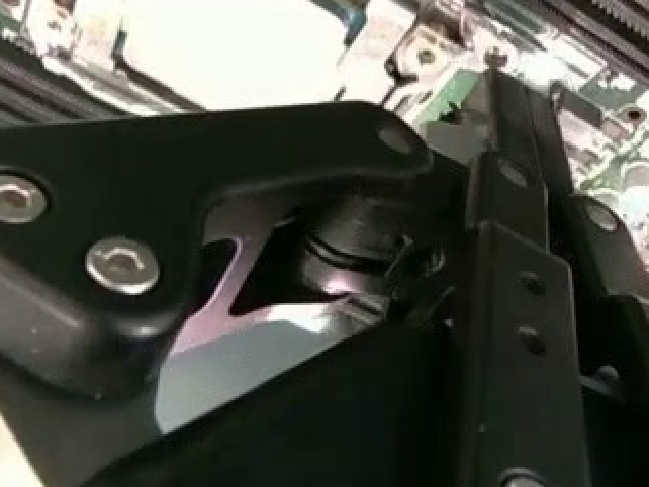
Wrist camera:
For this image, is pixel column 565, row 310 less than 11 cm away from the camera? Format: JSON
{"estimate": true}
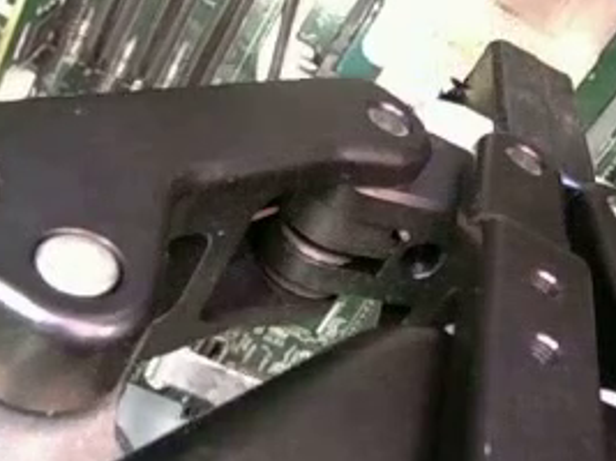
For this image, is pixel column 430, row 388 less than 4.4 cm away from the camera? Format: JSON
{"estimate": false}
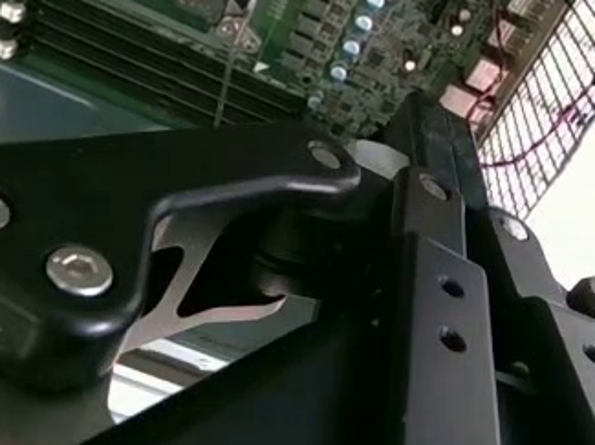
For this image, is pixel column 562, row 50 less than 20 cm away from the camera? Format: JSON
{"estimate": false}
